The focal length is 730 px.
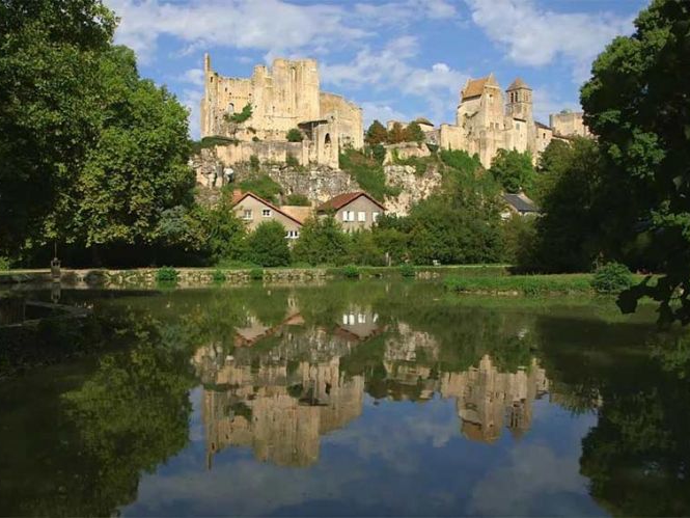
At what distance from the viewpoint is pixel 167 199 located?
48.2 meters

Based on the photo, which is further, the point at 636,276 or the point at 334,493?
the point at 636,276

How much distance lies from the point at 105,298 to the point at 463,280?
16993 mm

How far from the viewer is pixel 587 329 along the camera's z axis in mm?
20468

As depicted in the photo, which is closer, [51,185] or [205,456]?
[205,456]

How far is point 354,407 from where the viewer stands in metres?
11.5

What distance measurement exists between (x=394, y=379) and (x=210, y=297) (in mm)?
21035

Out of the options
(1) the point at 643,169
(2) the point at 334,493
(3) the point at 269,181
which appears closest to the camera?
(2) the point at 334,493

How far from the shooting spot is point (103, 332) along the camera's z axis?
18.0 metres

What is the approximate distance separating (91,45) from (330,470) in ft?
62.8

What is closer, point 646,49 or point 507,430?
point 507,430

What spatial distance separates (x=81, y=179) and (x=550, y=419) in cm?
3760

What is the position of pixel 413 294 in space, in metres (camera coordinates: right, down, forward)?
(3.38, 1.74, 35.89)

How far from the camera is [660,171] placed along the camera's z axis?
5.24 meters

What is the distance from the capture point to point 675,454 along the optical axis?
8.41m

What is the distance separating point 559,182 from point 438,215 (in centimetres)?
2029

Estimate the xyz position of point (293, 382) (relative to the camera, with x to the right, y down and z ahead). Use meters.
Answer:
(-0.95, 2.26, 13.33)

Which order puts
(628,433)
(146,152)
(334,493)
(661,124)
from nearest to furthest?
(661,124) → (334,493) → (628,433) → (146,152)

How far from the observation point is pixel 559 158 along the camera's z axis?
45.6 meters

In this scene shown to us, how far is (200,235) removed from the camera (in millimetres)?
49950

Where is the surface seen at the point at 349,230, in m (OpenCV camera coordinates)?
(0.40, -2.69, 70.00)

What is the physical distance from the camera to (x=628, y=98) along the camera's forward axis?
5.43 metres

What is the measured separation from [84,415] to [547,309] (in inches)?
786
